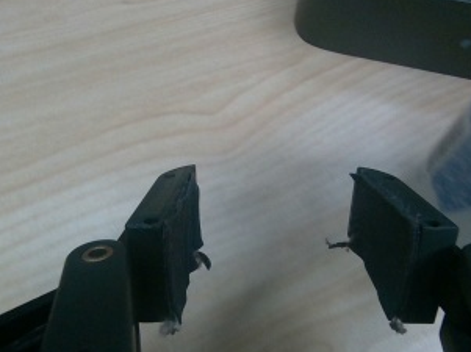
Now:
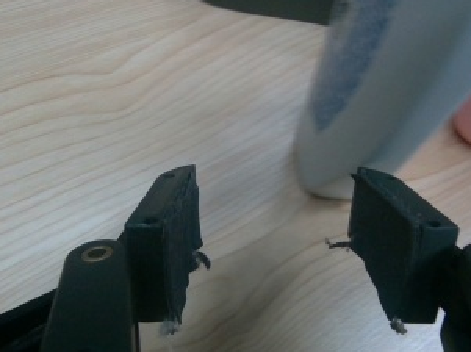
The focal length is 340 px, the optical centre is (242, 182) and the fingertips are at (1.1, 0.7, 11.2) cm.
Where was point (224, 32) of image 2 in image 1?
[327, 75]
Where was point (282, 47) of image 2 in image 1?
[386, 95]
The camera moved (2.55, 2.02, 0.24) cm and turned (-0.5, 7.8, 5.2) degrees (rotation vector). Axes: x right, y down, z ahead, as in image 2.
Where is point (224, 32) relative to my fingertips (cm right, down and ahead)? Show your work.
Match in image 1: (327, 75)
Lens distortion: small
Without the rotation = (327, 75) rotated by (0.5, -7.8, -5.2) degrees = (270, 69)
Shift in x = 270 - 224 = 46 px
Pixels from centre = 270 - 242 = 28 px
Depth = (focal length * move right - pixels from centre * move ahead) / shift = (340 * 2.55 - 28 * 0.24) / 46 = (867 - 6.72) / 46 = 860.28 / 46 = 18.7 cm
Right of the camera = (x - centre x) * depth / focal length = (224 - 242) * 18.7 / 340 = -1.0 cm
Down from the camera = (y - centre y) * depth / focal length = (32 - 182) * 18.7 / 340 = -8.2 cm
From the fingertips = (right, down, depth) - fingertips = (-1.0, -8.2, 18.7) - (1.1, 0.7, 11.2) = (-2.1, -8.9, 7.5) cm
Would closing now pinch that exact spot? no
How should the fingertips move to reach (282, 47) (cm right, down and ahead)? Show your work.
Match in image 1: (386, 95)
Lens distortion: small
Without the rotation = (386, 95) rotated by (0.5, -7.8, -5.2) degrees = (326, 86)
Shift in x = 326 - 282 = 44 px
Pixels from centre = 326 - 242 = 84 px
Depth = (focal length * move right - pixels from centre * move ahead) / shift = (340 * 2.55 - 84 * 0.24) / 44 = (867 - 20.16) / 44 = 846.84 / 44 = 19.2 cm
Right of the camera = (x - centre x) * depth / focal length = (282 - 242) * 19.2 / 340 = 2.3 cm
Down from the camera = (y - centre y) * depth / focal length = (47 - 182) * 19.2 / 340 = -7.6 cm
From the fingertips = (right, down, depth) - fingertips = (2.3, -7.6, 19.2) - (1.1, 0.7, 11.2) = (1.2, -8.3, 8.0) cm
Would closing now pinch that exact spot? no
